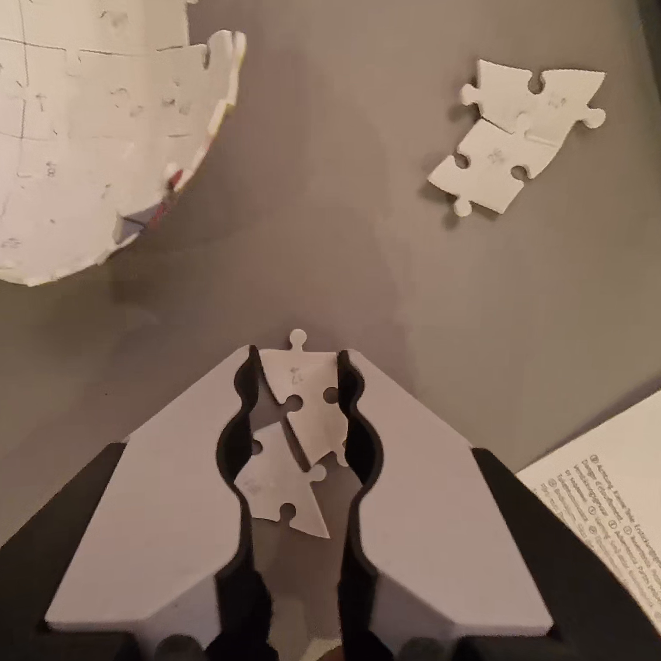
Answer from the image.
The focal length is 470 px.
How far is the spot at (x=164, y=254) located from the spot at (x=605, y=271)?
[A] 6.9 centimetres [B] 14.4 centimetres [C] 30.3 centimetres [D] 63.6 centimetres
[B] 14.4 centimetres
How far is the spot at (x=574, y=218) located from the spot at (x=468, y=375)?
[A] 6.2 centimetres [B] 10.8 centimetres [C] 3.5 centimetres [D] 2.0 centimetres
[A] 6.2 centimetres
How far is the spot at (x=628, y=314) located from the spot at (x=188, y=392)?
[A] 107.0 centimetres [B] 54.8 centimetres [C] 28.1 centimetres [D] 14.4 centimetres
[D] 14.4 centimetres
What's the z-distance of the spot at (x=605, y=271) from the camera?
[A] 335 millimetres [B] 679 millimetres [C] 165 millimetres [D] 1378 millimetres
[C] 165 millimetres
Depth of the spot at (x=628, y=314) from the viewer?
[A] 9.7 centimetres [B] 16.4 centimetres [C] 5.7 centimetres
[B] 16.4 centimetres
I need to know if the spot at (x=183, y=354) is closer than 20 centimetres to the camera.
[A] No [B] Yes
[B] Yes
